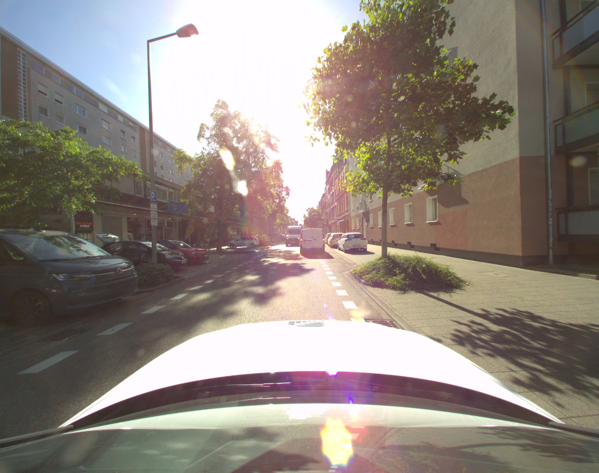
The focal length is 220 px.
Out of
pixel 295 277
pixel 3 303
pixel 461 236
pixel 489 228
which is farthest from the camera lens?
pixel 461 236

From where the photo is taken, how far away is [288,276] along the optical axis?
321 inches

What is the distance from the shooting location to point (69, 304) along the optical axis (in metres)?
4.30

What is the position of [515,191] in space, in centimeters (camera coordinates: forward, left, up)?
(761, -718, 145)

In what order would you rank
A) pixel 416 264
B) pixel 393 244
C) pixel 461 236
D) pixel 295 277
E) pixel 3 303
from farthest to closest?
pixel 393 244
pixel 461 236
pixel 295 277
pixel 416 264
pixel 3 303

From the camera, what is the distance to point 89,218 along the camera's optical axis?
14.6m

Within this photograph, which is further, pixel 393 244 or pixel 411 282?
pixel 393 244

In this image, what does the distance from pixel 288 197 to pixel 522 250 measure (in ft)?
174

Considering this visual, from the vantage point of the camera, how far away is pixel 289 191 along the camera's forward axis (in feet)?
192

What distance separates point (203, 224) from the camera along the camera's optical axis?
102ft

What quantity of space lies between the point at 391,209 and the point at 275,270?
42.7 feet

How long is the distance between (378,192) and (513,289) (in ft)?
15.7

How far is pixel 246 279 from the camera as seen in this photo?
26.0 ft

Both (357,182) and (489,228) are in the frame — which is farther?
(489,228)

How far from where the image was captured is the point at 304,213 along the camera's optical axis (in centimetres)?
5623

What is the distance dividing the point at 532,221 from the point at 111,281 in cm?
1219

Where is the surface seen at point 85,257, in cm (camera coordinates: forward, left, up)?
(509, 495, -51)

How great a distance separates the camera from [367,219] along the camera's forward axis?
82.7 feet

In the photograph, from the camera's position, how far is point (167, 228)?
2342cm

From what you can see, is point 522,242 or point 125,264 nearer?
point 125,264

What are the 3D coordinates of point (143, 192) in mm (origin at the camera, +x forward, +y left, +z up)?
(19747, 14099, 3707)

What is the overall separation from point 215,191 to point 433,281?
53.0 ft

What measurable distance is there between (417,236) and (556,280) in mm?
8556
